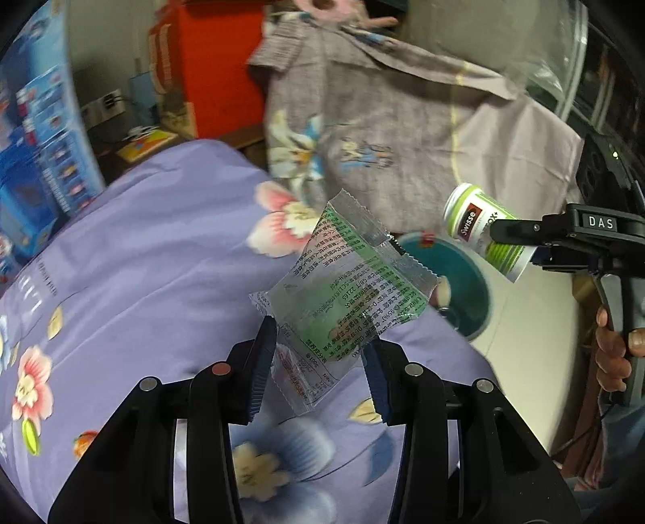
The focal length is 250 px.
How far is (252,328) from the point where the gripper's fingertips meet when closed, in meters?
0.147

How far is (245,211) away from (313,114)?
0.941 ft

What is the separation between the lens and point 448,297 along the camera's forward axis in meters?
0.493

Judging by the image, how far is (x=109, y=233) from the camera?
0.981 ft

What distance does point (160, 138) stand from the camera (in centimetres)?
51.4

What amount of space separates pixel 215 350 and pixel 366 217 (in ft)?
0.691

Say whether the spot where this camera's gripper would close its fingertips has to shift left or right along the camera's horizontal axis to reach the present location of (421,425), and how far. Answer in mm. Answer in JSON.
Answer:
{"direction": "right", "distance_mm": 27}

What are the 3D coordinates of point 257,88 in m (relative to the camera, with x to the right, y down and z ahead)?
(-0.141, -0.422, 0.487)

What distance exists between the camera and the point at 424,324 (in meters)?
0.267

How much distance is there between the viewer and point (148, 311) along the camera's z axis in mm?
251

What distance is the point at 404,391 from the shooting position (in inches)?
2.70

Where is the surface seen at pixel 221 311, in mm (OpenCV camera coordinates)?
(-107, 57, 264)

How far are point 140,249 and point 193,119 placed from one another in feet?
1.071

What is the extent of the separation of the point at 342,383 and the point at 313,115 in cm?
49.1

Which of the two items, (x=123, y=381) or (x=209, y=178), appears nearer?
(x=123, y=381)

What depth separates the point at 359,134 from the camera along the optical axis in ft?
1.801

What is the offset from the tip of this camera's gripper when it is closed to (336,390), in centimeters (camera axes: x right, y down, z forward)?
(2.1, 9.2, 8.9)

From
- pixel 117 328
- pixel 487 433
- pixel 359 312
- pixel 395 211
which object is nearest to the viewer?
pixel 487 433

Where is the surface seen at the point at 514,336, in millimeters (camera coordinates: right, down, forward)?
(808, 305, 728)

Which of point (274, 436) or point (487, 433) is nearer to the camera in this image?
point (487, 433)

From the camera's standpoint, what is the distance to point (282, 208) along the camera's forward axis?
13.20 inches

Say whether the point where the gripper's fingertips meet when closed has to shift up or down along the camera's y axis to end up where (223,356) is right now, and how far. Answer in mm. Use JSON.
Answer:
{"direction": "down", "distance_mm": 65}

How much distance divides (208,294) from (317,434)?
19.7 cm

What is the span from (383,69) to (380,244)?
59.5 centimetres

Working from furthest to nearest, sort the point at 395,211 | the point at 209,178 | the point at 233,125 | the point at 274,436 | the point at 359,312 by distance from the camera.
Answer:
the point at 233,125 > the point at 395,211 > the point at 209,178 > the point at 274,436 > the point at 359,312

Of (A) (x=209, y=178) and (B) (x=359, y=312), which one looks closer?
(B) (x=359, y=312)

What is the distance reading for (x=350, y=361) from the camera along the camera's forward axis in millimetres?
99
